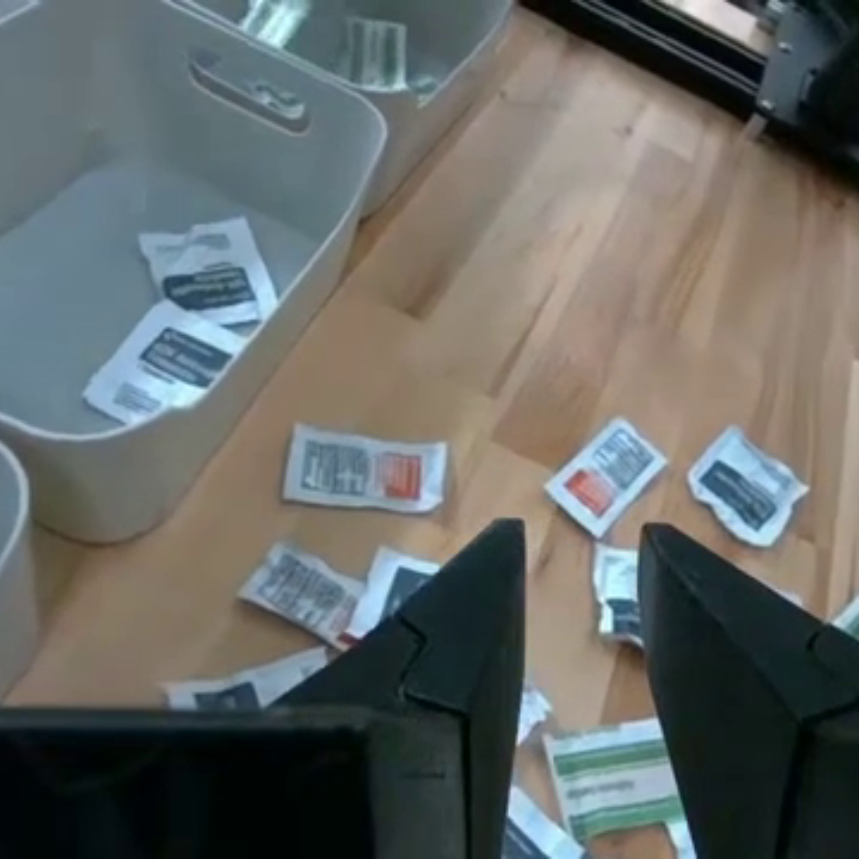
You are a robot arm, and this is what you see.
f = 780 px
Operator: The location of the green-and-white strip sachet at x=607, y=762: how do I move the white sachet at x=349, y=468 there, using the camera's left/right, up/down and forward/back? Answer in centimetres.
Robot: right: 10 centimeters, then down: 10 centimeters, then back: 4 centimeters
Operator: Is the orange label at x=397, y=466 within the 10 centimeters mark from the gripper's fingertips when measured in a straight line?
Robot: no
